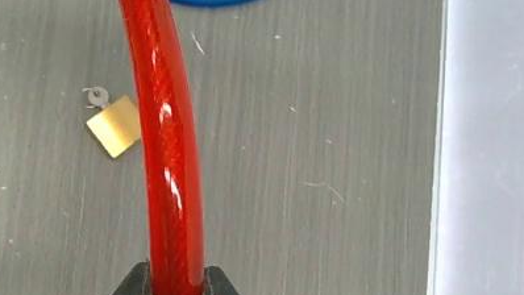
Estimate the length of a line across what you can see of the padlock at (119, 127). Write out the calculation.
Actual size ≈ 4.0 cm
Edges: (104, 107), (132, 143)
Apparent size = √((132 − 104)² + (143 − 107)²) = 46 px
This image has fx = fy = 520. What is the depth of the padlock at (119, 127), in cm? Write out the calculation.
Depth = focal length × actual size / apparent size = 520 × 4.0 / 46 = 45.2 cm
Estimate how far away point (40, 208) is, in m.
0.445
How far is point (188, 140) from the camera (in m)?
0.121
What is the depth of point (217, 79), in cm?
52.0
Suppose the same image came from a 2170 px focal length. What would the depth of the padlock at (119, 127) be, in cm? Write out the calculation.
Depth = focal length × actual size / apparent size = 2170 × 4.0 / 46 = 188.7 cm
